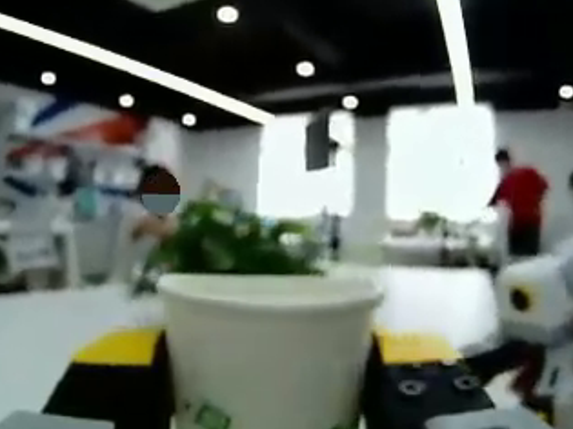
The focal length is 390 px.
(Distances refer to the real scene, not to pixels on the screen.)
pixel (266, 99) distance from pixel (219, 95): 0.78 metres
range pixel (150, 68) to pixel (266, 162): 2.54 metres
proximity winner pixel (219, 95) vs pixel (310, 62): pixel (310, 62)
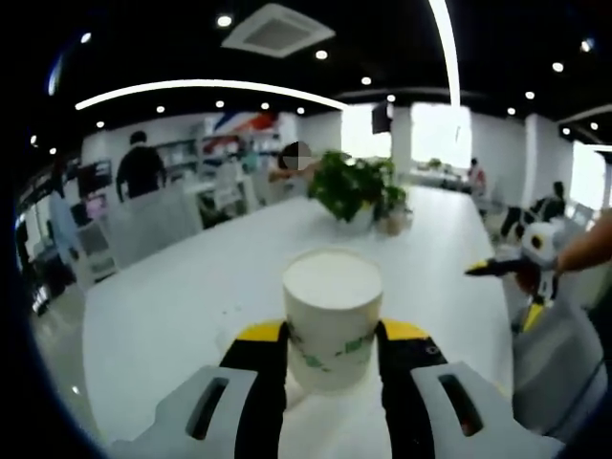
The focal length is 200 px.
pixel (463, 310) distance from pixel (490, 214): 2.77 metres
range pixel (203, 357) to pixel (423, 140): 5.71 metres
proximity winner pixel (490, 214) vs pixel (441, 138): pixel (490, 214)
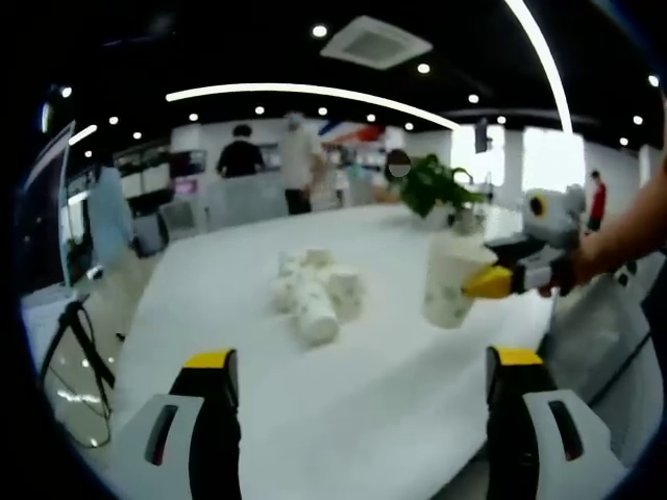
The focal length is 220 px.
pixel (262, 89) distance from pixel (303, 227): 3.44 metres
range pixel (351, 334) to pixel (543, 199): 0.32 metres
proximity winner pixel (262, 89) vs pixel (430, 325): pixel (430, 325)
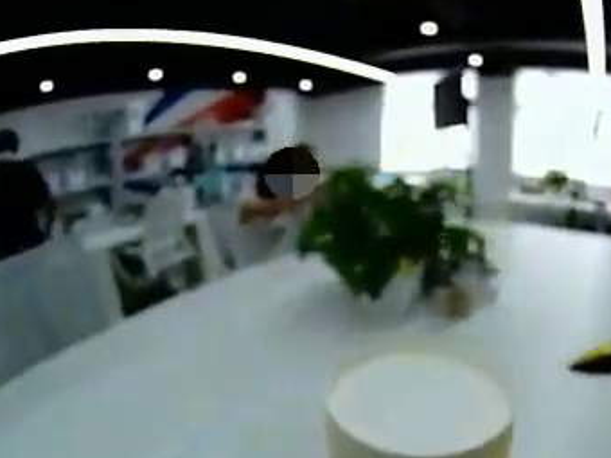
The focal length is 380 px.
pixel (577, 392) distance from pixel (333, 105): 6.41 metres
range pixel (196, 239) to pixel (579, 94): 4.97 metres
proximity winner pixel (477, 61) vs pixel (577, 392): pixel (577, 392)
